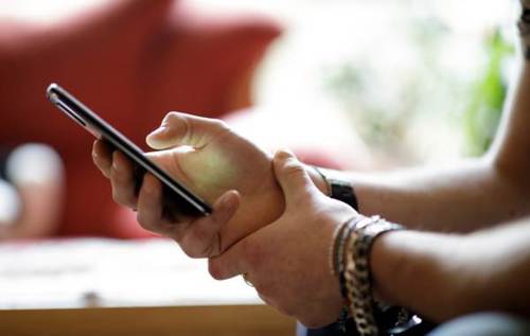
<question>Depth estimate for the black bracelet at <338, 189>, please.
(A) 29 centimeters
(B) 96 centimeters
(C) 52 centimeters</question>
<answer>(B)</answer>
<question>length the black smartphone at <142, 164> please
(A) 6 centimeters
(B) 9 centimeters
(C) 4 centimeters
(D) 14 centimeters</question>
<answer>(D)</answer>
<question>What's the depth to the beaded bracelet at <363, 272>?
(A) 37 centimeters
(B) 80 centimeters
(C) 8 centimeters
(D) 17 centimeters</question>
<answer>(B)</answer>
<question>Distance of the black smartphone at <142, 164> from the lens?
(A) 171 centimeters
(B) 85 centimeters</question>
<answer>(B)</answer>
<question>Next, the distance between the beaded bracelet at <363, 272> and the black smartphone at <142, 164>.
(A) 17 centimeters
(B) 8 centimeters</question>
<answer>(A)</answer>
